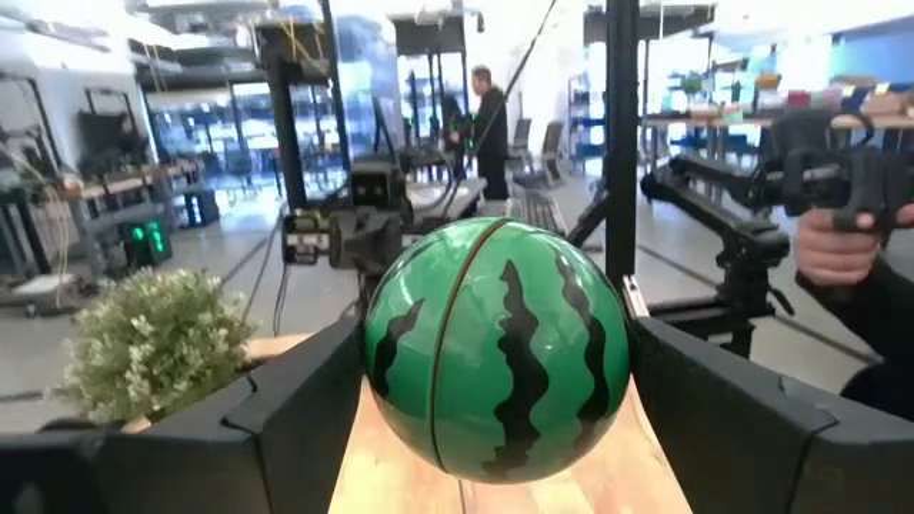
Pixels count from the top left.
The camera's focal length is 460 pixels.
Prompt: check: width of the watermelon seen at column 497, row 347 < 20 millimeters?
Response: no

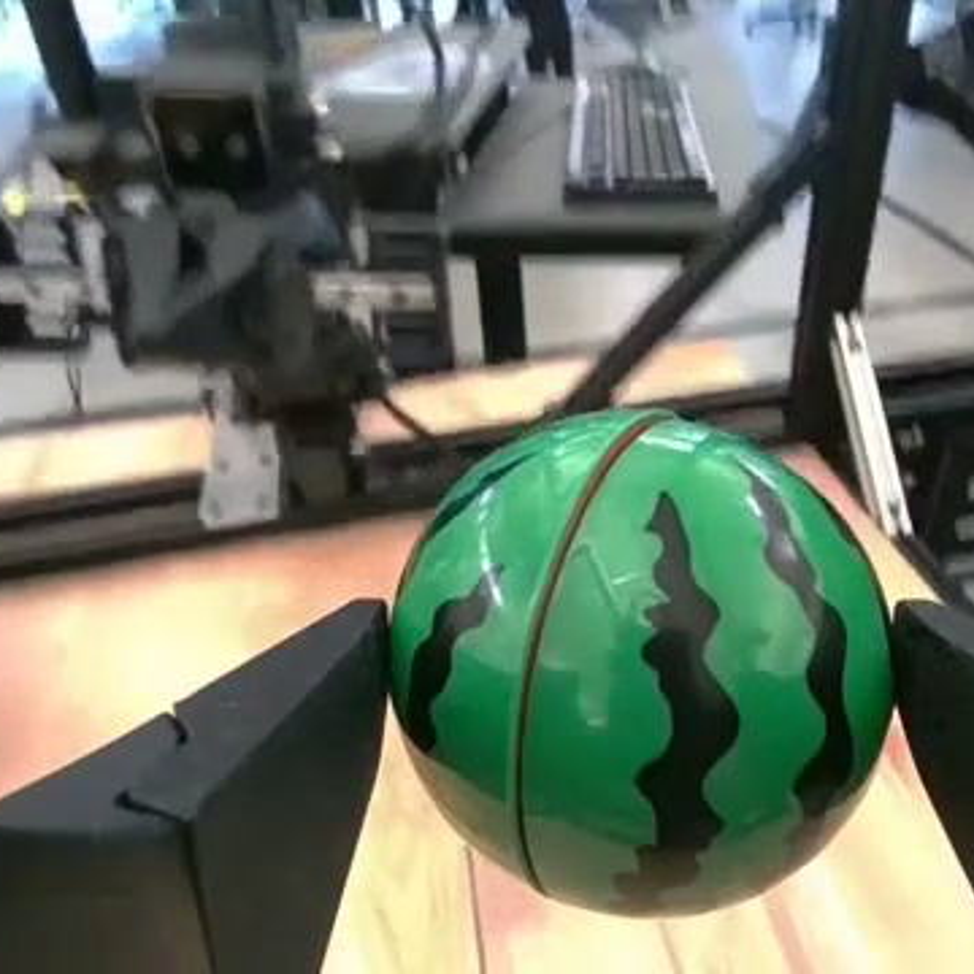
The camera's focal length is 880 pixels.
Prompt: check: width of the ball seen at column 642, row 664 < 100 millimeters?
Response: yes

